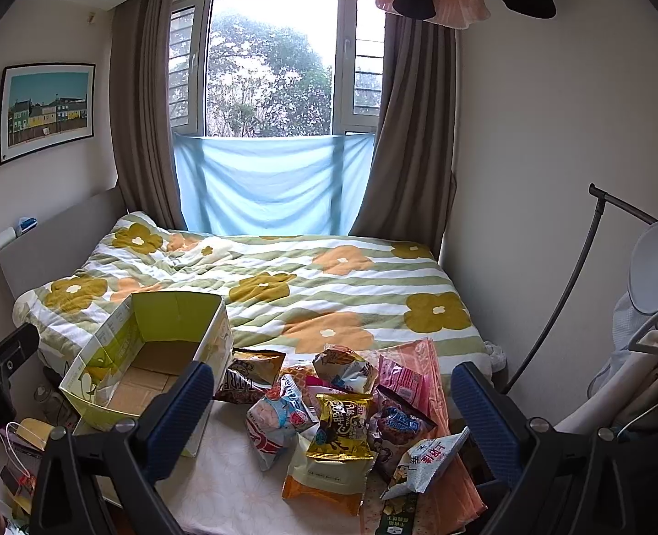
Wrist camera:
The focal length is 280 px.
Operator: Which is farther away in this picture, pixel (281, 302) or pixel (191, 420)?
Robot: pixel (281, 302)
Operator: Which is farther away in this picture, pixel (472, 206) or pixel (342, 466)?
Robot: pixel (472, 206)
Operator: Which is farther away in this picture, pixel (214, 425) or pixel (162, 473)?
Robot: pixel (214, 425)
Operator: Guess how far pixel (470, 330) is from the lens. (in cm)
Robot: 87.8
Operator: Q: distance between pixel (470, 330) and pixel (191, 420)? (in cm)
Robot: 97.7
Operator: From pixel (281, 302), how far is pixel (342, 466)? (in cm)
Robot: 78.9
